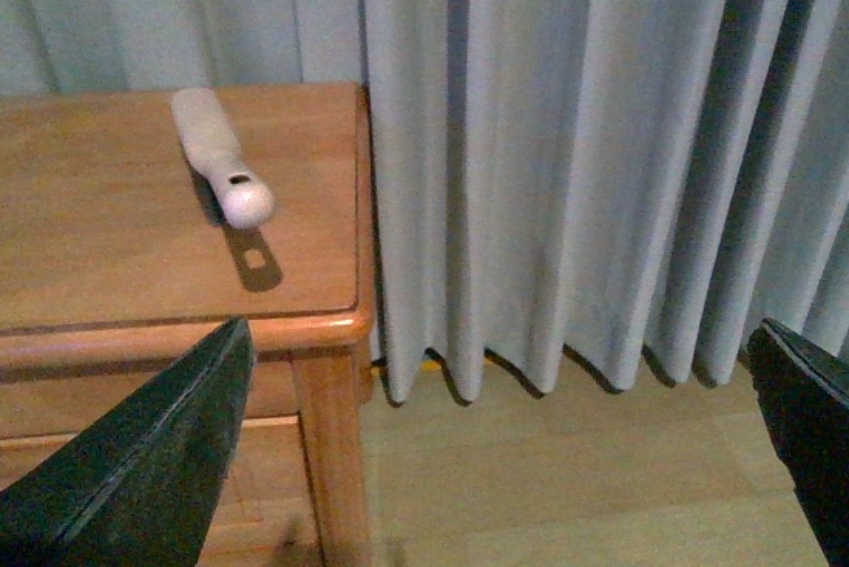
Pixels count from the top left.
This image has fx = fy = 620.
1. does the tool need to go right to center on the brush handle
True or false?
False
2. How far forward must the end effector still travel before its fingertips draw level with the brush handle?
34.0 centimetres along the approach axis.
